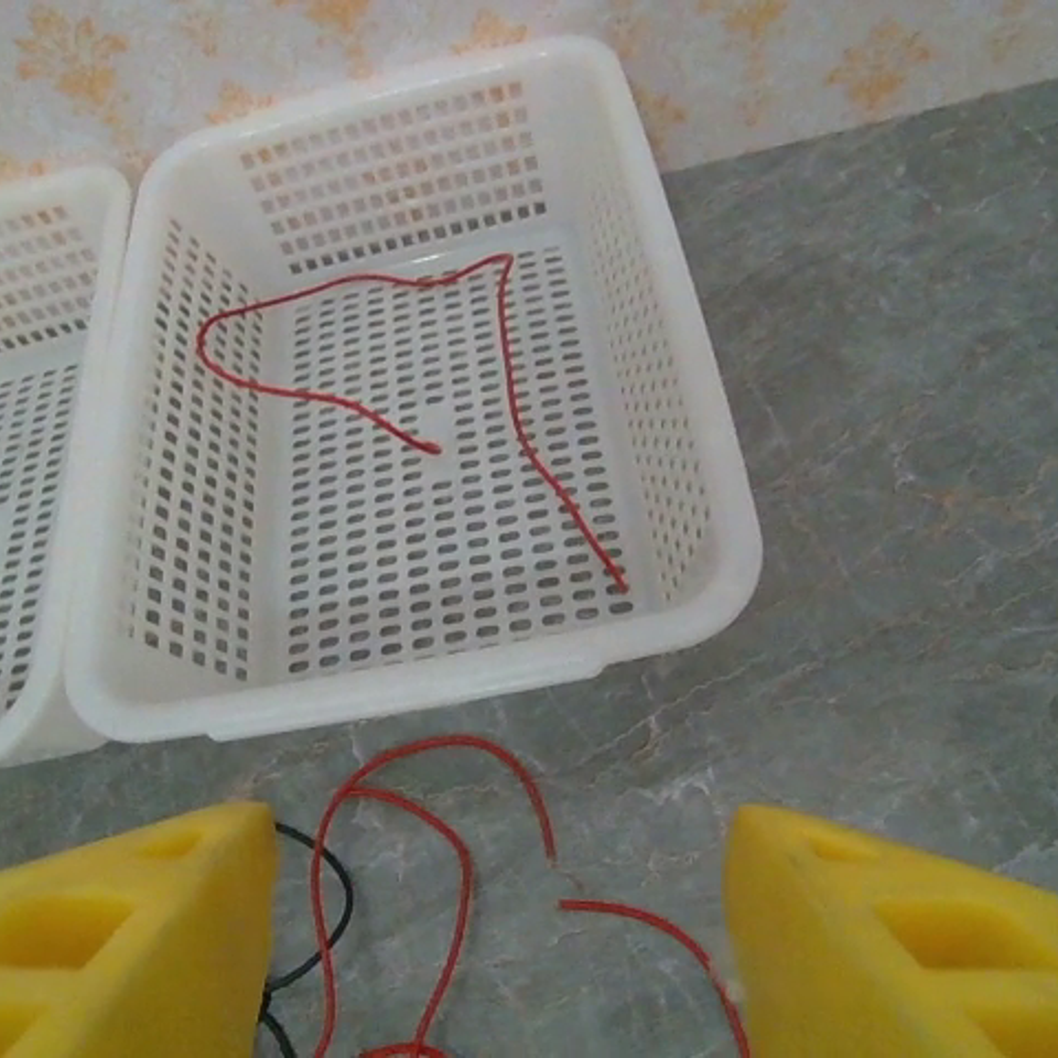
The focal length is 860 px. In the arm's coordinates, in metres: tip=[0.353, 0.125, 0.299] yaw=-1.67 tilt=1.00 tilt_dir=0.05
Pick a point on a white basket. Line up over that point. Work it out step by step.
White basket: pixel (294, 571)
Spot straight below the gripper: (676, 970)
Gap right in the picture ≈ -0.174 m
Gap up in the picture ≈ 0.186 m
Picture right, in the arm's axes = (cos(yaw), sin(yaw)) = (cos(-1.67), sin(-1.67)) = (-0.099, -0.995)
Picture up, in the arm's axes = (-sin(yaw), cos(yaw)) = (0.995, -0.099)
Move = gap right · picture right + gap up · picture up = -0.174 · (-0.099, -0.995) + 0.186 · (0.995, -0.099) = (0.202, 0.155) m
Target = tip + move = (0.353, 0.125) + (0.202, 0.155) = (0.555, 0.280) m
Length of the move = √(0.202² + 0.155²) = 0.255 m
Lined up before moving (within 0.02 m)? 0.255 ≥ 0.02, so no
